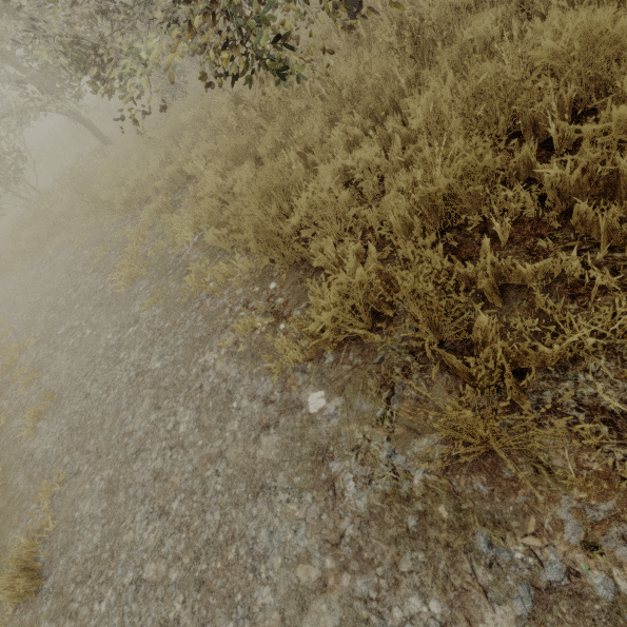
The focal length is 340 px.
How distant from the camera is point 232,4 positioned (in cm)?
278

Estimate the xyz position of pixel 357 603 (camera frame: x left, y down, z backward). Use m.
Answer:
(-0.21, 1.37, -1.64)

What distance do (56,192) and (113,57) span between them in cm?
896

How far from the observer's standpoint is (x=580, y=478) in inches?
54.1

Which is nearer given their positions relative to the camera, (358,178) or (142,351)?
(358,178)

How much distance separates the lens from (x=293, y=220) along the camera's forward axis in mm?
2982

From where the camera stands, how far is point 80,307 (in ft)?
19.5

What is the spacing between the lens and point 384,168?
296 centimetres

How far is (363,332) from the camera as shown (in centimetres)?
223

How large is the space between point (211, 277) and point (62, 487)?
8.27 ft

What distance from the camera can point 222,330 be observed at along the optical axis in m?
3.43

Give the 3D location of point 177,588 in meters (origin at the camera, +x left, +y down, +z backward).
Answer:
(0.84, 1.70, -2.15)

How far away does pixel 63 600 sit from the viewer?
256 centimetres

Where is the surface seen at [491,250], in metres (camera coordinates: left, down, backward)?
(-1.25, -0.45, -2.33)

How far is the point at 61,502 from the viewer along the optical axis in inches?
126

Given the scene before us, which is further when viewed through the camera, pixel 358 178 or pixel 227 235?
pixel 227 235

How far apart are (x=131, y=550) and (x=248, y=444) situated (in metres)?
1.12

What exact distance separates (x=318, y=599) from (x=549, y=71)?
3.84 m

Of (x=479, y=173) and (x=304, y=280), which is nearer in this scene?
(x=479, y=173)

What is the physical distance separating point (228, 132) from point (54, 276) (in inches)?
214

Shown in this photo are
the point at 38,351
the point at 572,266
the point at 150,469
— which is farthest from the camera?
the point at 38,351

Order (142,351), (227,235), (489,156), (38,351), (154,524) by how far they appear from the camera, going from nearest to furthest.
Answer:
(489,156) < (154,524) < (142,351) < (227,235) < (38,351)

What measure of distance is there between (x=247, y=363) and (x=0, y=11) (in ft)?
38.8
